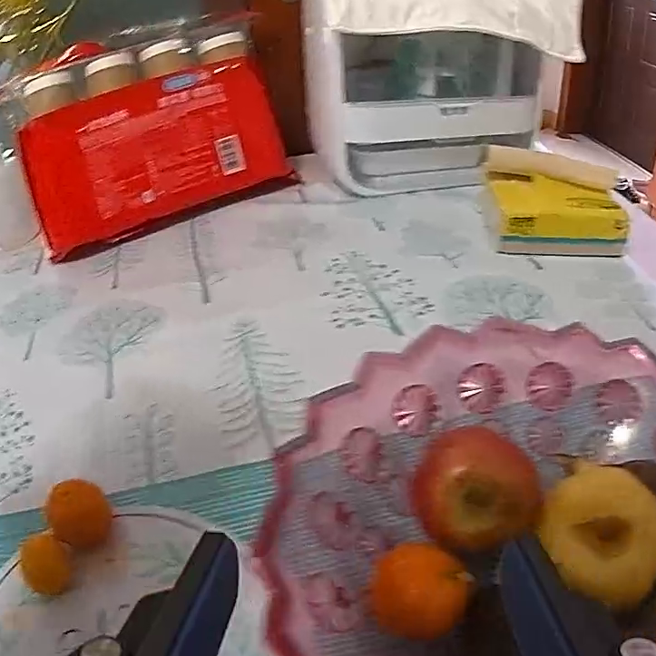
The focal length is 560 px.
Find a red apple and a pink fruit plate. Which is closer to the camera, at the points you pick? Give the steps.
Red apple: at (478, 486), depth ≈ 25.1 cm
Pink fruit plate: at (549, 364), depth ≈ 32.0 cm
Depths: 25.1 < 32.0
Answer: red apple
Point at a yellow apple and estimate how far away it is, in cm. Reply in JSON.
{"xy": [605, 533], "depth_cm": 23.3}
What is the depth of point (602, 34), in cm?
253.8
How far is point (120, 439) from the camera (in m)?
0.351
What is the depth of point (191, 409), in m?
0.371
